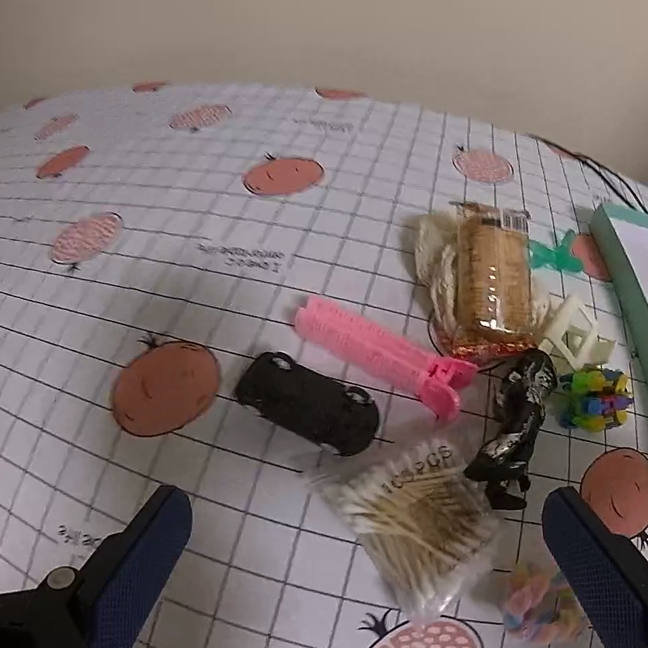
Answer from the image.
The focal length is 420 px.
**Question:** Does the black toy car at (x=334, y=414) have a width larger than 2 centimeters?
**Answer:** yes

**Question:** what move in the camera's directions, left/right, up/down and forward/back, gets the pink comb at (x=353, y=337) to where the black toy car at (x=334, y=414) is?
**Answer:** 0.9 centimeters to the left, 3.9 centimeters down, 2.3 centimeters back

